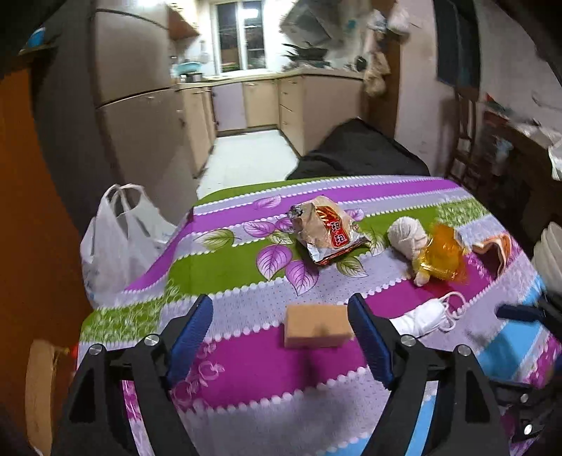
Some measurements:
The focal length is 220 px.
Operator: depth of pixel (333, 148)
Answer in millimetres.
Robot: 1152
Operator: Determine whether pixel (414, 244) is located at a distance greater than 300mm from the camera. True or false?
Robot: false
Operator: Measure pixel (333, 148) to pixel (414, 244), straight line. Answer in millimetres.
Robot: 1099
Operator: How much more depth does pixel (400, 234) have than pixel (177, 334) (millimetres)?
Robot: 139
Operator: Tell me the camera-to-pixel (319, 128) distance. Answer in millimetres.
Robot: 1361
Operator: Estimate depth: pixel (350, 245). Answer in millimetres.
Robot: 224
